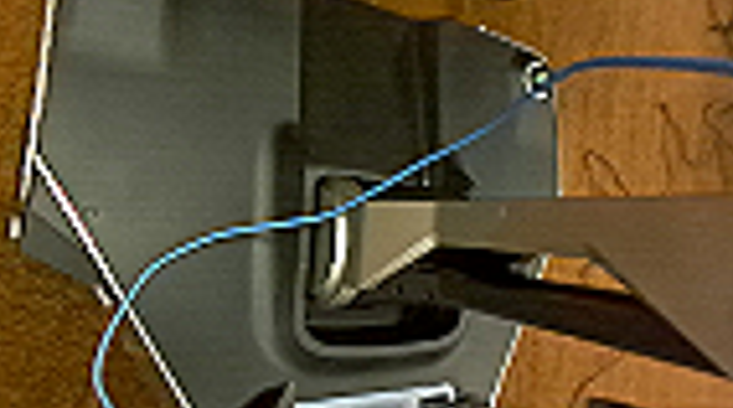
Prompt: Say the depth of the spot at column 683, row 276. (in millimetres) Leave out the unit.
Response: 190

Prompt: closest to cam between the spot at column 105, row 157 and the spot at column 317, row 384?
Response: spot at column 105, row 157

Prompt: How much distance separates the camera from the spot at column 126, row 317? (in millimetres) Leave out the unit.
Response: 391

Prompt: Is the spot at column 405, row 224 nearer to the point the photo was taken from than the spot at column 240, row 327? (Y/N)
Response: Y.

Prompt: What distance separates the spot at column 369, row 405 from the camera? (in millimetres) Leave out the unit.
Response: 488

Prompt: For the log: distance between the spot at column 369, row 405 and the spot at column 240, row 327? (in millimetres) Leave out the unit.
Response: 165

